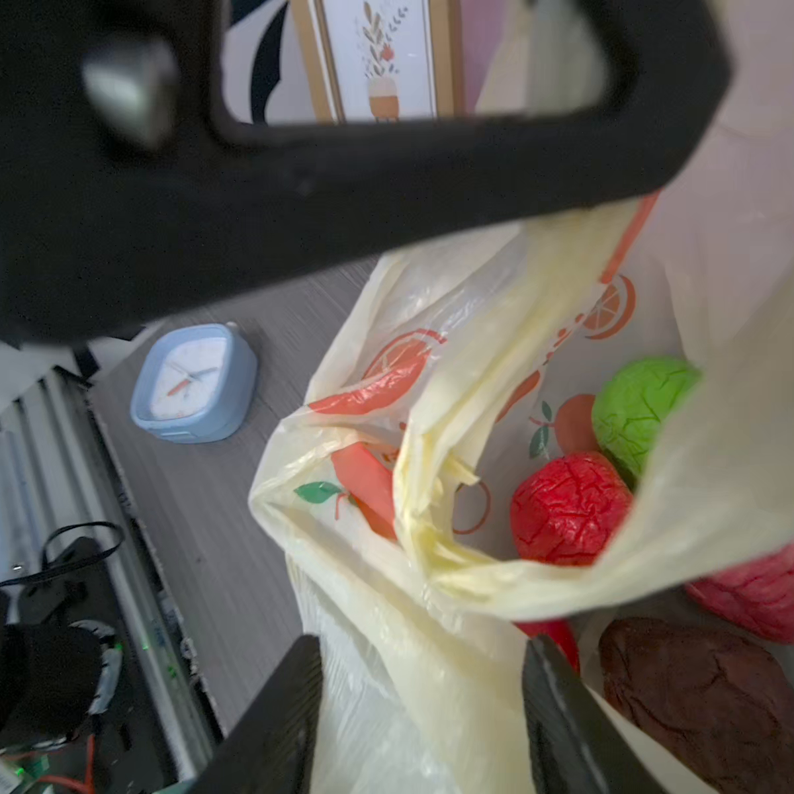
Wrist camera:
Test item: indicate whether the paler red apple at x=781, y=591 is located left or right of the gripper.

right

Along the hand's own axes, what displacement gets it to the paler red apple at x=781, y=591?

right by 14.2cm; down by 6.0cm; forward by 7.0cm

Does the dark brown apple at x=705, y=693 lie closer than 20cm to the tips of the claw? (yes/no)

yes

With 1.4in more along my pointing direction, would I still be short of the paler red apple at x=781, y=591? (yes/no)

yes

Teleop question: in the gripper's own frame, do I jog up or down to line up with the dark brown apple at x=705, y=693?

down

